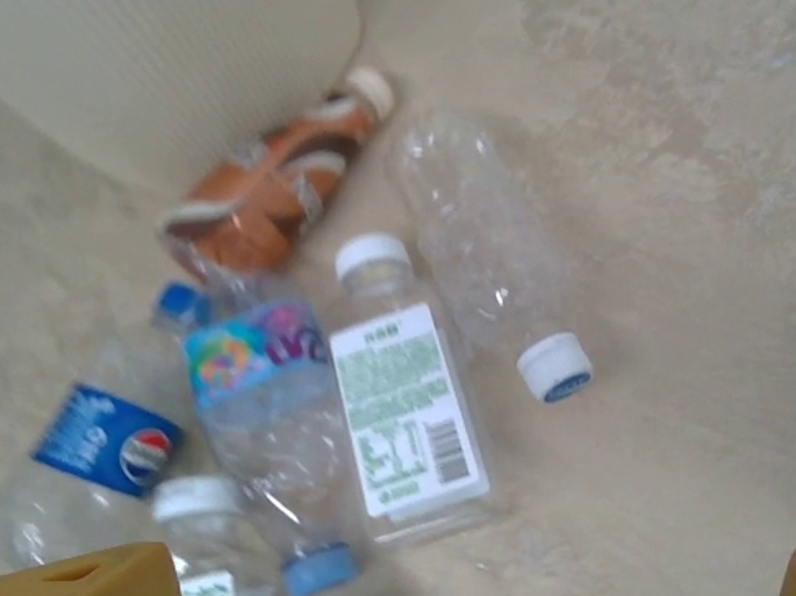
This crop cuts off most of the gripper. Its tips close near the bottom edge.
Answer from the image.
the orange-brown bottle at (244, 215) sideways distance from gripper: left by 12.6 cm
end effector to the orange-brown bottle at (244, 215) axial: 26.8 cm
